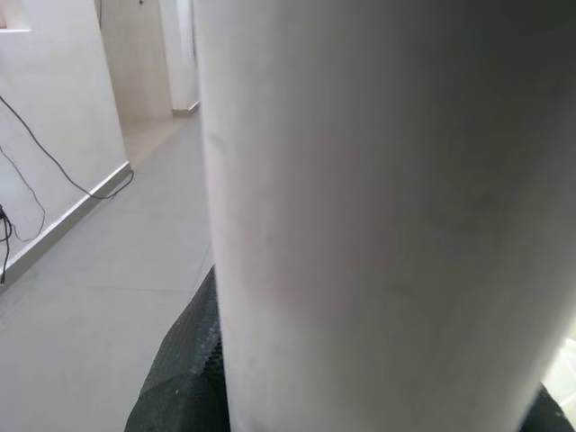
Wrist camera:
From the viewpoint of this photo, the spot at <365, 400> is sixty-five millimetres away.
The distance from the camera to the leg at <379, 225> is fifty-three millimetres.
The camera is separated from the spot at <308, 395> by sixty-six millimetres.
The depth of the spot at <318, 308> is sixty millimetres.
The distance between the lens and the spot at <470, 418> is sixty-six millimetres.
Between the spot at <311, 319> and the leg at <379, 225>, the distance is twenty millimetres.
